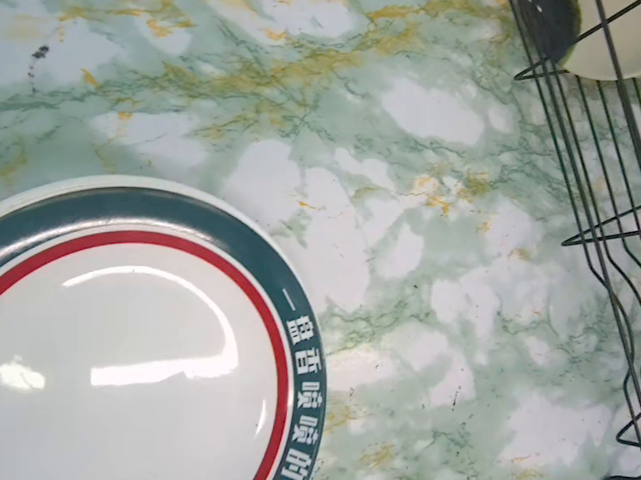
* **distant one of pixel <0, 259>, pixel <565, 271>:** pixel <565, 271>
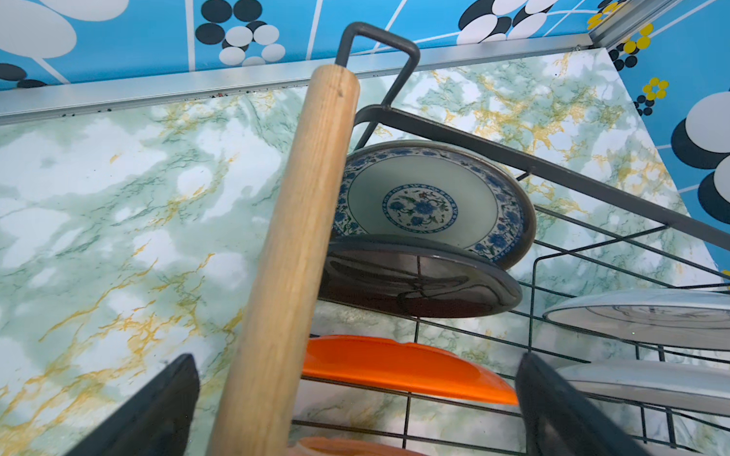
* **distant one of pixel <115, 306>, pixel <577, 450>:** pixel <115, 306>
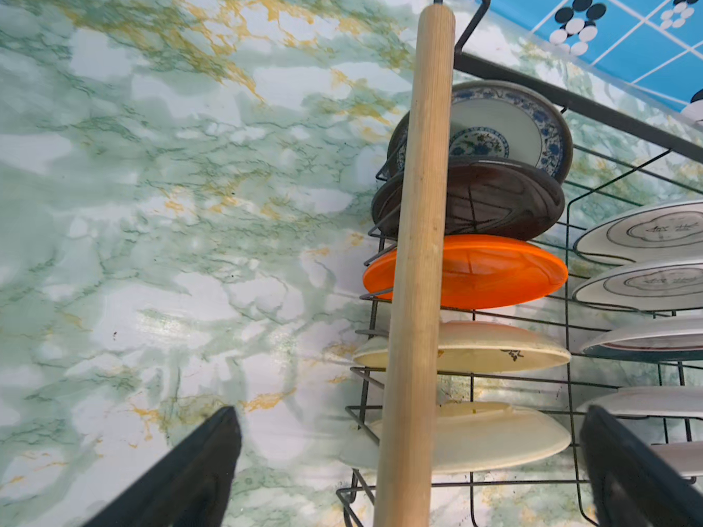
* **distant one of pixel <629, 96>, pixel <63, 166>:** pixel <629, 96>
